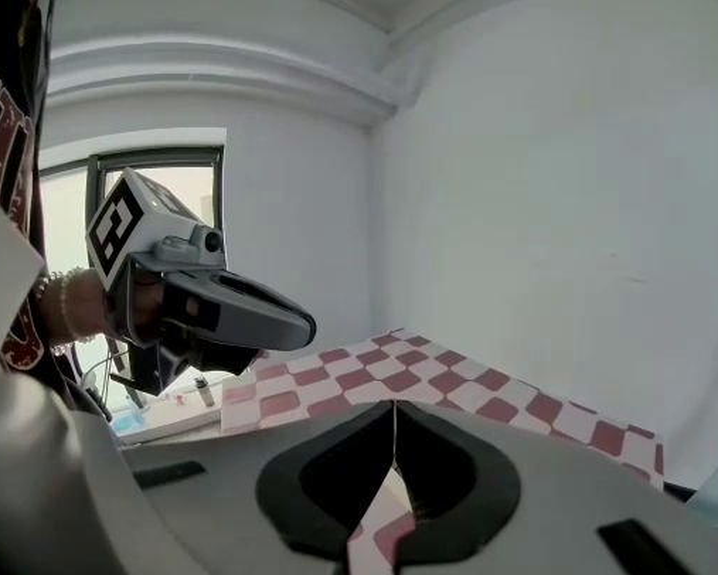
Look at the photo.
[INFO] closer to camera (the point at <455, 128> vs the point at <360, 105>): The point at <455, 128>.
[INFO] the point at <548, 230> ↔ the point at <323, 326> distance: 1576 mm.
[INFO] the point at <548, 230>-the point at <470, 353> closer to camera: The point at <548, 230>.
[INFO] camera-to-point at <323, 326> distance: 1677 mm.
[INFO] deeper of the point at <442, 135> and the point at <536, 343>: The point at <442, 135>.
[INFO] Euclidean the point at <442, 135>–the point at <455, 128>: 91 mm.
